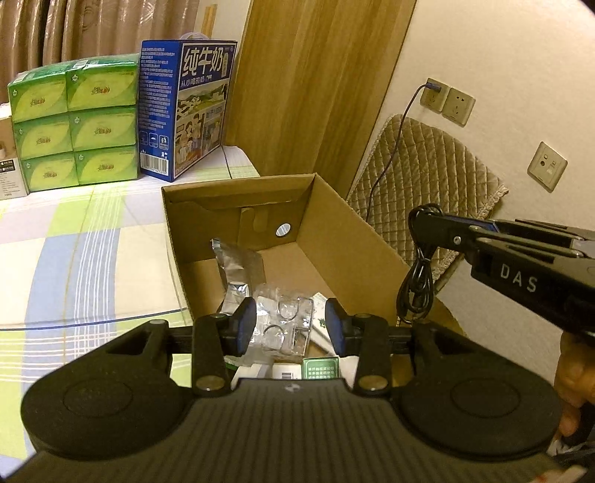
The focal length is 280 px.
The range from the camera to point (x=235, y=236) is 38.3 cm.
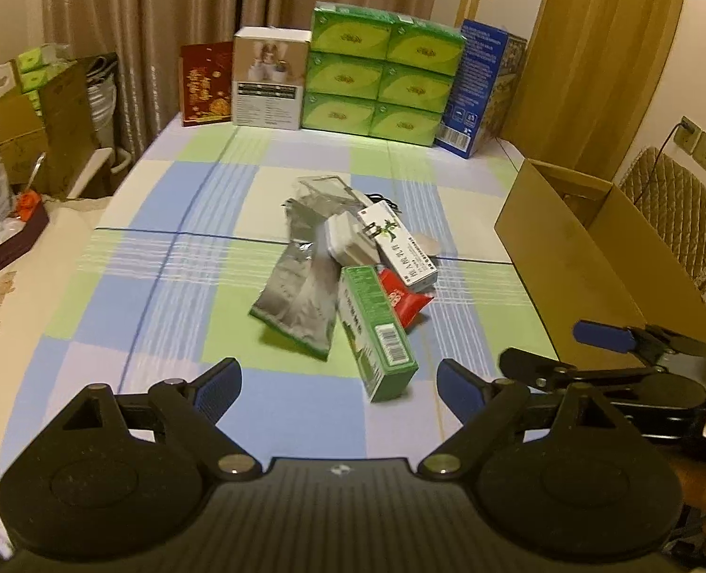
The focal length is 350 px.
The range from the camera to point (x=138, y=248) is 36.8 cm.
